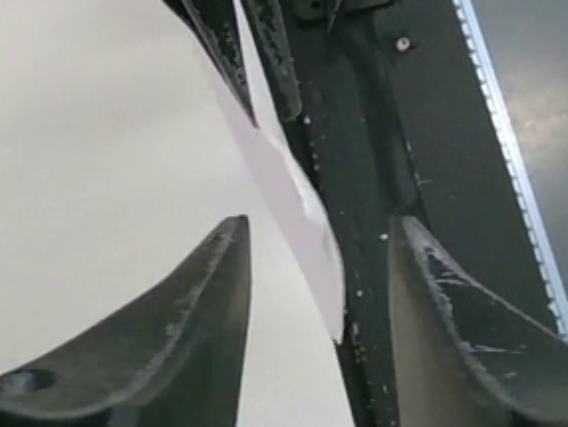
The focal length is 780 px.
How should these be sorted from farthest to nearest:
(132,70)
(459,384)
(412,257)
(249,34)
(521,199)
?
(132,70)
(521,199)
(249,34)
(412,257)
(459,384)

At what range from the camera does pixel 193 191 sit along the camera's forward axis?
0.500m

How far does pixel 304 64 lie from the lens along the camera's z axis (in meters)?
0.510

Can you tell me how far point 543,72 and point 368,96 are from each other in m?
0.117

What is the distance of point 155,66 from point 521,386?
1.561 feet

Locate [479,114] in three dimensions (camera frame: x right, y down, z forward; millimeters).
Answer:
(126, -64, 491)

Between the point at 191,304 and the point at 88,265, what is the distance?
40.7 centimetres

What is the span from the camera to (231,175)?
50.1cm

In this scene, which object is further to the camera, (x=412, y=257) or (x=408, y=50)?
(x=408, y=50)

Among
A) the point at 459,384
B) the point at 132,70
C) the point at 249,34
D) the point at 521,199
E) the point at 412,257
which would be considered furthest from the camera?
the point at 132,70

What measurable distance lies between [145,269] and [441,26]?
0.815 ft

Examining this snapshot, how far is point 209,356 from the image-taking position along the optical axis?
11.3 cm

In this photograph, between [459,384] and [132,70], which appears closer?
[459,384]

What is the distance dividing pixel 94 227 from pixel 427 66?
0.782 feet

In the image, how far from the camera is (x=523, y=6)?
1.666 ft

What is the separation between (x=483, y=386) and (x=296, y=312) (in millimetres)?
407

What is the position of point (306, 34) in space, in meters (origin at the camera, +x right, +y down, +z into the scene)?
(0.016, -0.121, 0.514)

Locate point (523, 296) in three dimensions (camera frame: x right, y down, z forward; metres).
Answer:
(0.144, 0.050, 0.465)

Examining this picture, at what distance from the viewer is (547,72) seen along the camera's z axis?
0.496 metres

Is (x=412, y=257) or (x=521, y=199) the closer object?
(x=412, y=257)

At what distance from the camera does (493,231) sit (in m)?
0.475

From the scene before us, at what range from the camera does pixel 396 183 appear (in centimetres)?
48.8

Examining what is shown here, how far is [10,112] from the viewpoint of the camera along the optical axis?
52.2cm
